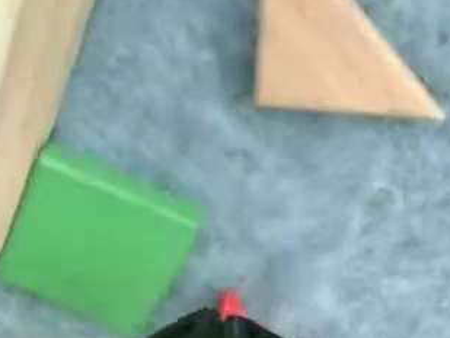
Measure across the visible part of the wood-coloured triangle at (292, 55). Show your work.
True size ≈ 2.2 cm
Edge pixels: (254, 86), (357, 3)
Size in the image = √((357 − 254)² + (86 − 3)²) = 132 px
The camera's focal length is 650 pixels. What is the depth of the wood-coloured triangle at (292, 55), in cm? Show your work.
Distance from the camera = focal length × true size / size in the image = 650 × 2.2 / 132 = 10.8 cm
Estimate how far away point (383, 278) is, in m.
0.147
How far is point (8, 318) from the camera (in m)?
0.161
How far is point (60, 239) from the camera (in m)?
0.137
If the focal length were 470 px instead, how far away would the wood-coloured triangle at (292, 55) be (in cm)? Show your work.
Distance from the camera = focal length × true size / size in the image = 470 × 2.2 / 132 = 7.8 cm
